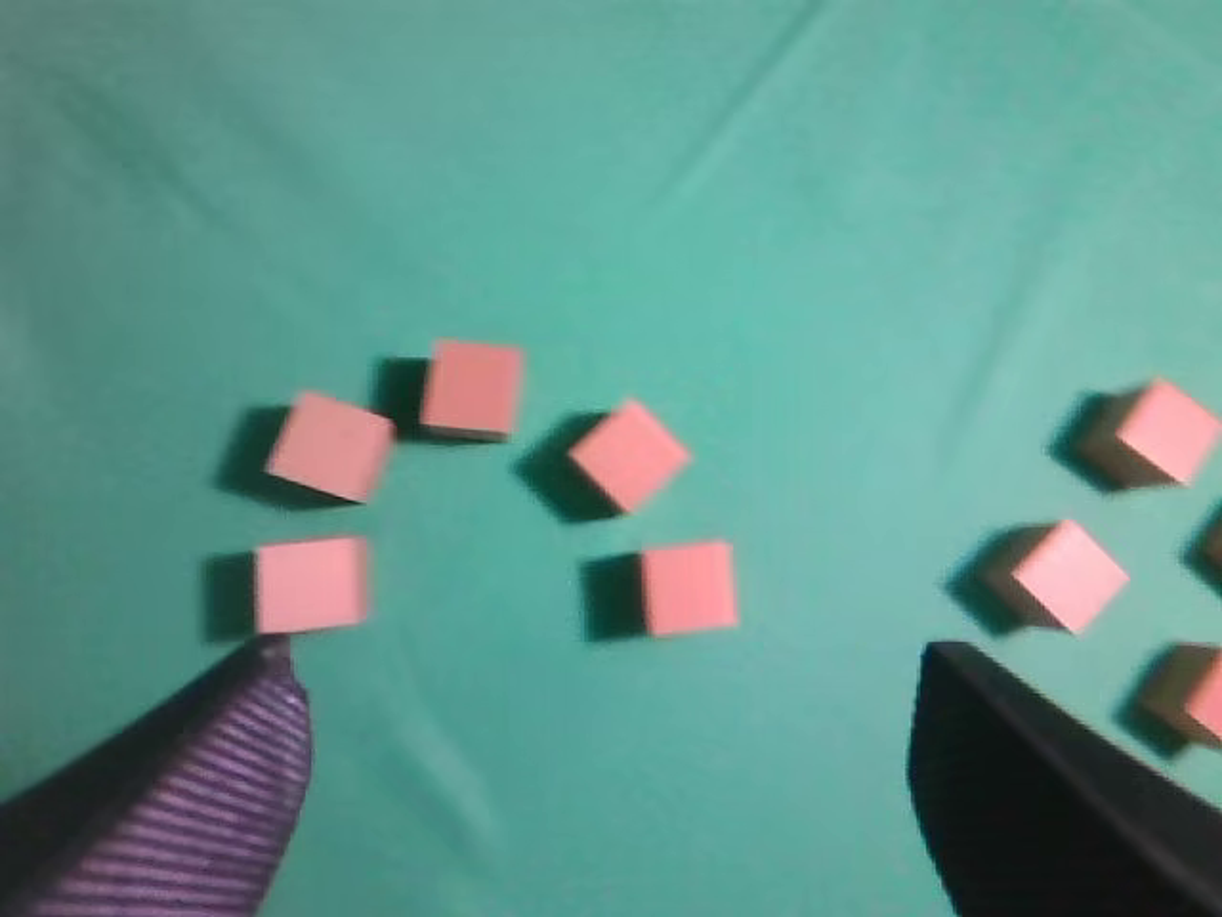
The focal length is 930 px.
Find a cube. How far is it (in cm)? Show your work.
Location: (333, 447)
Endpoints: (317, 490), (348, 404)
Size in pixels = sqrt((348 - 317)^2 + (490 - 404)^2) = 91 px
Real size ≈ 3.1 cm
Distance from the camera = focal length * real size / size in pixels = 930 * 3.1 / 91 = 31.7 cm
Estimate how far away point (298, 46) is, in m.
0.376
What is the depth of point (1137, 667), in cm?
36.9
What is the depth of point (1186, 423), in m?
0.353
